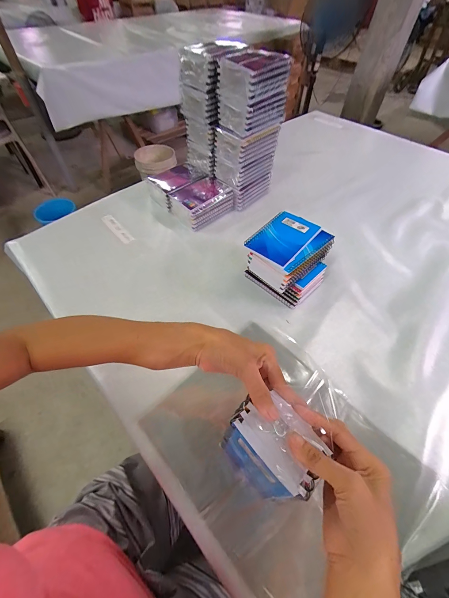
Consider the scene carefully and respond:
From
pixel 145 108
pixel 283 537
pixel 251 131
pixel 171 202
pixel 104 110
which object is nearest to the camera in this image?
pixel 283 537

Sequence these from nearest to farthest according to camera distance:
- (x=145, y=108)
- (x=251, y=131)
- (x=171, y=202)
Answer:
(x=251, y=131) < (x=171, y=202) < (x=145, y=108)

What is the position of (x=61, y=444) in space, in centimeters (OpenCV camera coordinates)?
(-70.5, 63.0, 112.0)

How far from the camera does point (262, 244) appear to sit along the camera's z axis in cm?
45.5

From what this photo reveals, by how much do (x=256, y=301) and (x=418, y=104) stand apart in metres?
2.613

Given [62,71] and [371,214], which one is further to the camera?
[62,71]

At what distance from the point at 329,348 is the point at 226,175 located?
47.9cm

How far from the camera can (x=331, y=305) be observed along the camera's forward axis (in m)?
0.522

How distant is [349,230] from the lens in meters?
0.667

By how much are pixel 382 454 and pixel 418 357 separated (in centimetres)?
18.5

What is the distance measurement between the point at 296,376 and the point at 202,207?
42.4 centimetres

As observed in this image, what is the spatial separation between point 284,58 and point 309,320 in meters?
0.531

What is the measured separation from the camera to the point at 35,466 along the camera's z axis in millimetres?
1067

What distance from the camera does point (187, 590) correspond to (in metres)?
0.392

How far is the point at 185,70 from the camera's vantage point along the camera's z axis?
21.92 inches

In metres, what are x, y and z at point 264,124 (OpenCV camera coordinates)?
(0.089, -0.392, 0.581)

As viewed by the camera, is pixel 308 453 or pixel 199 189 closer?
pixel 308 453

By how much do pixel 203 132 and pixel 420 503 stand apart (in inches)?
31.09

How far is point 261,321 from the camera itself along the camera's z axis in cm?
48.9

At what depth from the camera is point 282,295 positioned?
495mm

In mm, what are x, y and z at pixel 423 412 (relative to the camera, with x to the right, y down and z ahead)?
(300, 172, 391)

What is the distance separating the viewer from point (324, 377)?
0.425 metres

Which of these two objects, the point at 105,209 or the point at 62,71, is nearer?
the point at 105,209
